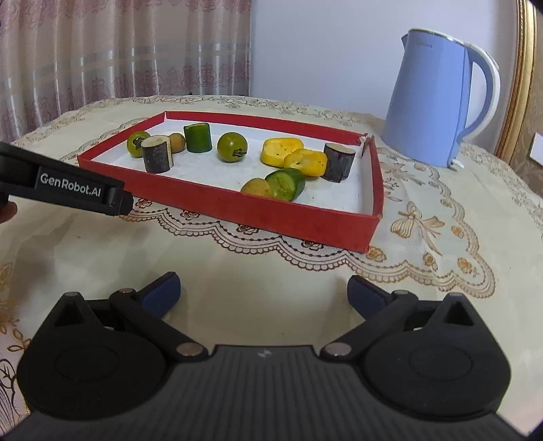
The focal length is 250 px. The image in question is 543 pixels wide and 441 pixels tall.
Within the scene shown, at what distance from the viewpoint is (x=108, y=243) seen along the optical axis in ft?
0.578

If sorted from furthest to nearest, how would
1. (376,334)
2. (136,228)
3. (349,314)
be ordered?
(136,228)
(349,314)
(376,334)

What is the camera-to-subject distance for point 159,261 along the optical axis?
168 millimetres

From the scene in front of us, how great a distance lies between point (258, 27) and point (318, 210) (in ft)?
4.349

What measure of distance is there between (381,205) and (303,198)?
79 millimetres

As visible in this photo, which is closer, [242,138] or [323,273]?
[323,273]

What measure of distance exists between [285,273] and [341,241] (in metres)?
0.049

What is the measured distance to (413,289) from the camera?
15.5 centimetres

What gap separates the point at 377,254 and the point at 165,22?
1.141 meters

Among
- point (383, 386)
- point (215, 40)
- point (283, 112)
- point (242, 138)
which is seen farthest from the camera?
point (215, 40)

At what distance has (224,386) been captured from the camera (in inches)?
1.74

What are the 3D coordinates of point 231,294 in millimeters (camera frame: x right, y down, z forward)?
(-20, 50, 151)

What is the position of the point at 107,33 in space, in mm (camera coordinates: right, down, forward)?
(-595, -692, 632)

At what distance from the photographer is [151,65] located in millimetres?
853

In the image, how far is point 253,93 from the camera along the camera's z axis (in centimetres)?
129.2

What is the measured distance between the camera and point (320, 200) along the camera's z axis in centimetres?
23.5

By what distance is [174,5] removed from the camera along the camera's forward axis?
746 mm

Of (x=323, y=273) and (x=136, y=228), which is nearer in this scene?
(x=323, y=273)

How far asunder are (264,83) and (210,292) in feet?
4.294

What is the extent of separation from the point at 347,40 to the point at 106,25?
39.36 inches

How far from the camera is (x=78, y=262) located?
0.155m

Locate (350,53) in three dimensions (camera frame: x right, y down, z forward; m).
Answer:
(0.381, -0.712, 0.901)

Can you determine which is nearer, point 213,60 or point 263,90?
point 213,60
